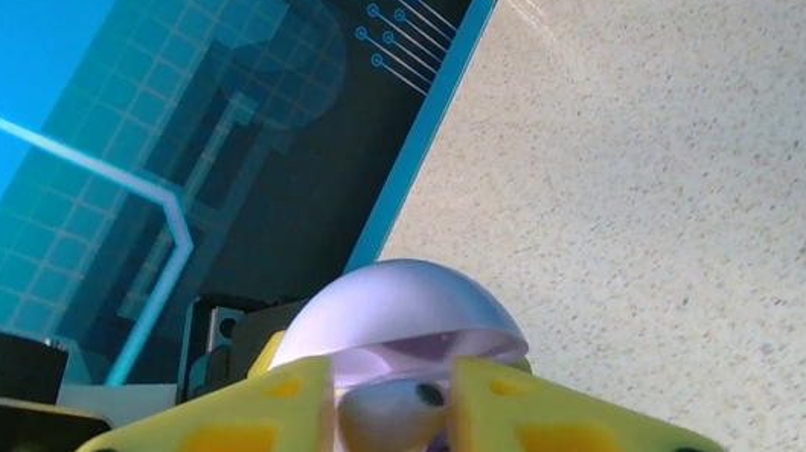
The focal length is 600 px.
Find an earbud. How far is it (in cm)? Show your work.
Location: (390, 419)
Endpoints: (343, 444), (437, 436)
Span in pixels = √((437 − 343)² + (444 − 436)²) = 94 px
Actual span ≈ 1.5 cm
Distance = focal length × actual span / span in pixels = 600 × 1.5 / 94 = 9.6 cm
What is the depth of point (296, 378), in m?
0.082
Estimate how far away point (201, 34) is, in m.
0.706
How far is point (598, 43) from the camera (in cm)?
64.4
